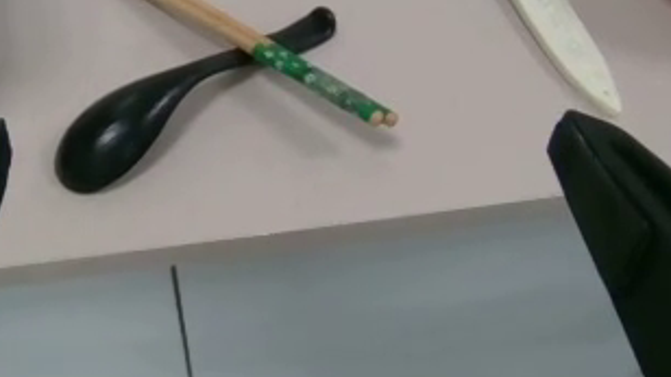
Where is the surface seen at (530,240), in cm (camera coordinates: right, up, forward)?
(9.7, -2.6, 37.8)

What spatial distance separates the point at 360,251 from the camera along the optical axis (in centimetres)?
34.3

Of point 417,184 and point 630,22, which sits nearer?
point 417,184

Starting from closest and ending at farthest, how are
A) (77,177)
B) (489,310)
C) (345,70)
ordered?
(77,177)
(345,70)
(489,310)

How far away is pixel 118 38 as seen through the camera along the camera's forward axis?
35.4 centimetres

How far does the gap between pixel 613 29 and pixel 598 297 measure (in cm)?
17.8

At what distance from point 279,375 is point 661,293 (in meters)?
0.399

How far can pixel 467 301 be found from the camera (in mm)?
433

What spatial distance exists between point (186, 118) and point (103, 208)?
6.1 centimetres

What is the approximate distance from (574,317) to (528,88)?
20.8 cm

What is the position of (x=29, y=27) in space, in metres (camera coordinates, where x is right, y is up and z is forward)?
(-0.162, 0.086, 0.352)

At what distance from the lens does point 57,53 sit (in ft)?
1.123

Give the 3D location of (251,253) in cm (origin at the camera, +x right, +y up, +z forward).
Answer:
(-3.6, -2.7, 29.7)

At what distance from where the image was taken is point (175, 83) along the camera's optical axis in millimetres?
302

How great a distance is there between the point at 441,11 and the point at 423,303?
0.542ft

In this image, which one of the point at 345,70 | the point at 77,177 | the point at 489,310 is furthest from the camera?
the point at 489,310

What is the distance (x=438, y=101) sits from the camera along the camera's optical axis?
349 millimetres

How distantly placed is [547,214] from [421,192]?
0.192 feet

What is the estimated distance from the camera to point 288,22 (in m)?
0.374

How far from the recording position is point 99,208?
0.290 m

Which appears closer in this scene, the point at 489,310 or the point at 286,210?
the point at 286,210

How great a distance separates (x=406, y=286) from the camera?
0.394 meters
